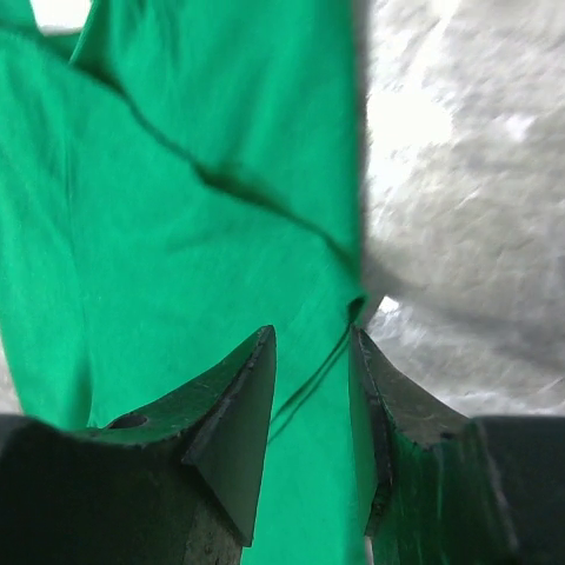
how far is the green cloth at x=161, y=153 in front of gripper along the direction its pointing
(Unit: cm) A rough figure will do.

8

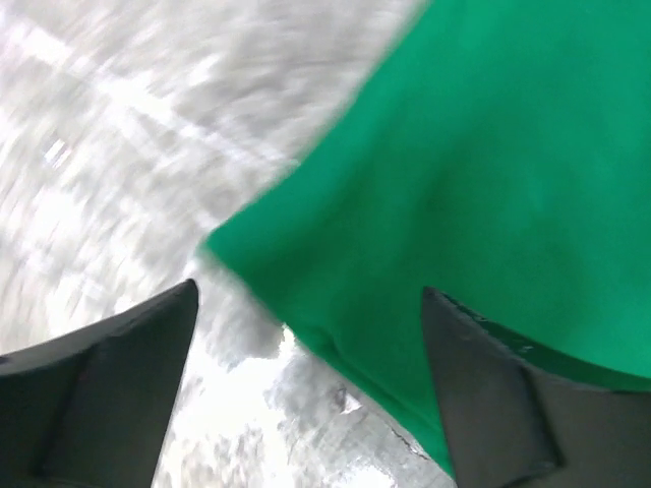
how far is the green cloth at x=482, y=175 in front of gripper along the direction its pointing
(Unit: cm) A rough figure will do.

6

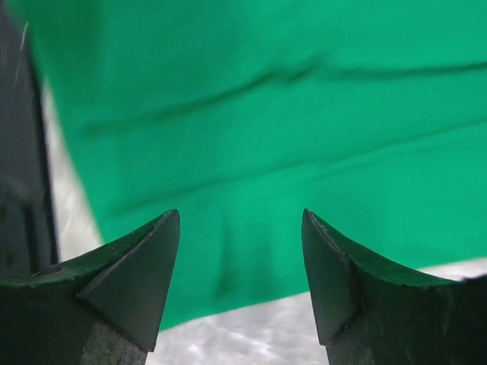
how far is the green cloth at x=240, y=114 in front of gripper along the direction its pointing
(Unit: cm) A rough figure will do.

9

